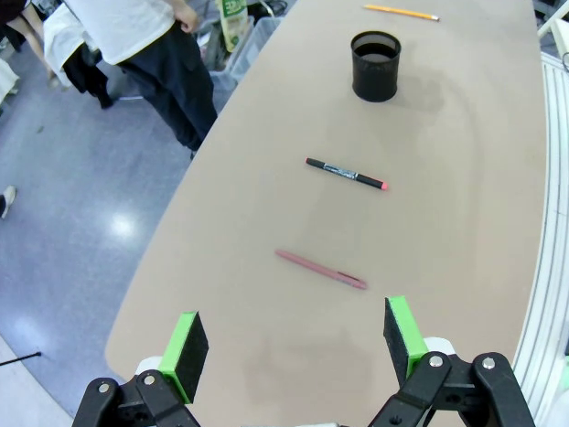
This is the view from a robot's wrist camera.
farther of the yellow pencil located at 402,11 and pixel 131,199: Pixel 131,199
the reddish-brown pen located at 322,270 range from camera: 0.46 m
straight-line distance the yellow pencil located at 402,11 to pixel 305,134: 0.41 m
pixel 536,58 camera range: 0.52 m
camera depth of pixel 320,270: 0.46 m
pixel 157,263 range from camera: 0.52 m
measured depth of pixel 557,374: 0.43 m
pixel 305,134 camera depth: 0.55 m
